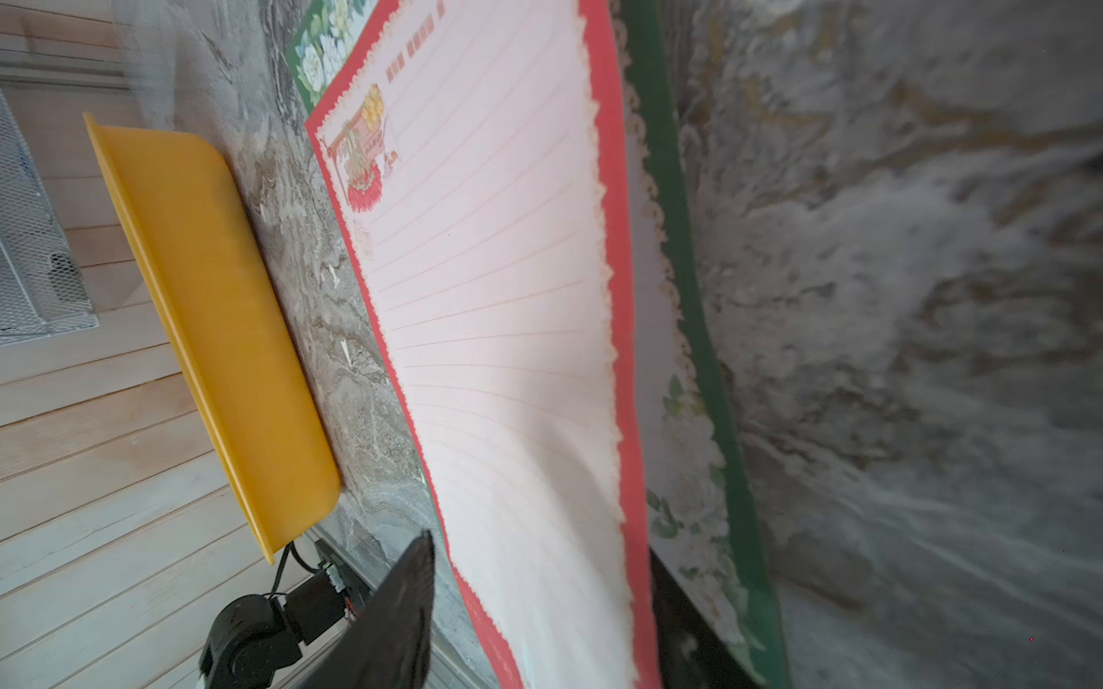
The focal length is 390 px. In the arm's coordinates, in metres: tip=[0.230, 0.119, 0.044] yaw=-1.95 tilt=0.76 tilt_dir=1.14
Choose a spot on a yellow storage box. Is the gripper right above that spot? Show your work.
Yellow storage box: at (166, 173)
Where the gripper would land: (610, 481)
Offset right in the picture ≈ -0.339 m
Offset up in the picture ≈ 0.072 m
Picture right, in the arm's axes = (cos(yaw), sin(yaw)) = (cos(-1.95), sin(-1.95)) = (-0.370, -0.929)
Picture up, in the arm's axes = (-sin(yaw), cos(yaw)) = (0.929, -0.370)
Move = offset right × picture right + offset up × picture up = -0.339 × (-0.370, -0.929) + 0.072 × (0.929, -0.370) = (0.192, 0.288) m
Goal = tip + move = (0.230, 0.119) + (0.192, 0.288) = (0.422, 0.407) m
Distance to move = √(0.192² + 0.288²) = 0.346 m
Lined up (within 0.02 m)? 0.346 ≥ 0.02, so no
